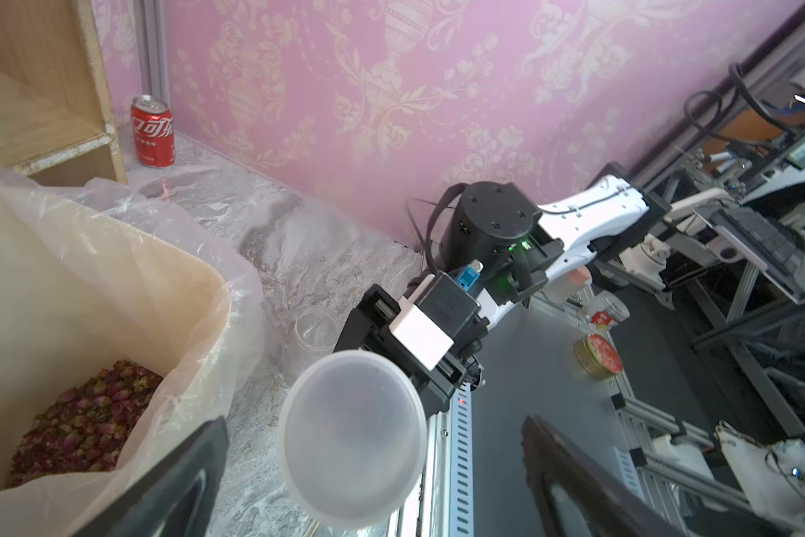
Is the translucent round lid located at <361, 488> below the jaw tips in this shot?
yes
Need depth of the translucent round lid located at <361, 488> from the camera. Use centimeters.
11.4
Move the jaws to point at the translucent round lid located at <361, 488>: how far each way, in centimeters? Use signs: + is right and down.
[-0.5, 3.4]
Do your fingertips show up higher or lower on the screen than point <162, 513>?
higher
